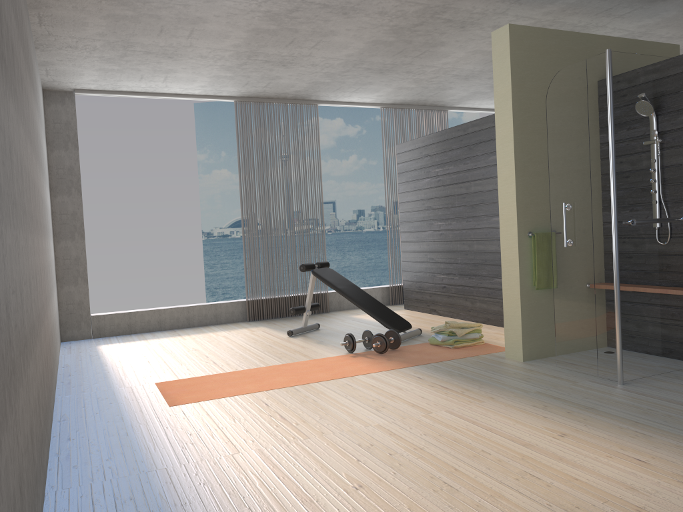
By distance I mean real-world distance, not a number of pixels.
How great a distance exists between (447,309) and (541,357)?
7.67 feet

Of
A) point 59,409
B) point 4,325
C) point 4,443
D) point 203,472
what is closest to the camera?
point 4,443

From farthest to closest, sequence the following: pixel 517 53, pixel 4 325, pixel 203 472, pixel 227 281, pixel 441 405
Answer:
pixel 227 281, pixel 517 53, pixel 441 405, pixel 203 472, pixel 4 325

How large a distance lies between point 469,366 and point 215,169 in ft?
115

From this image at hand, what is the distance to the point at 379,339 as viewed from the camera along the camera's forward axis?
16.2 ft

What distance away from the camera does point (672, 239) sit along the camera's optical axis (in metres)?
3.87

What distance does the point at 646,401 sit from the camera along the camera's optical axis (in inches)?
131

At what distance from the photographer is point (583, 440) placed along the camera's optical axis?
2800mm

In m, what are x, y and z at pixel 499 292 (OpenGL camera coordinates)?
(1.60, -0.37, -5.98)

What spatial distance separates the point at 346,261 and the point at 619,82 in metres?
33.5

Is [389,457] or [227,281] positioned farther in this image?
[227,281]

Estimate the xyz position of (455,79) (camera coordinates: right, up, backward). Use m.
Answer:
(1.33, 2.07, -6.91)

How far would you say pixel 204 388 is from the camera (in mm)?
4164

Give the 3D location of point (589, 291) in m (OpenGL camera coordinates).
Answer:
(1.62, -0.23, -3.86)

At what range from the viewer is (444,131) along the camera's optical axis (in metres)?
6.67

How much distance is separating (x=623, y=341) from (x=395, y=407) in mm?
1497

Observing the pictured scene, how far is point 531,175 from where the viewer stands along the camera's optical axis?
446cm

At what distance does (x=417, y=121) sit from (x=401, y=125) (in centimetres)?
30

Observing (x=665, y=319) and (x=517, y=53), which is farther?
(x=517, y=53)

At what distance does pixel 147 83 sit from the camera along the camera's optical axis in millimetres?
6366

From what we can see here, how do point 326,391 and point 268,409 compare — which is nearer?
point 268,409

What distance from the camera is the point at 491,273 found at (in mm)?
6077

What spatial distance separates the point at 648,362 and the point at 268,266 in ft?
15.4
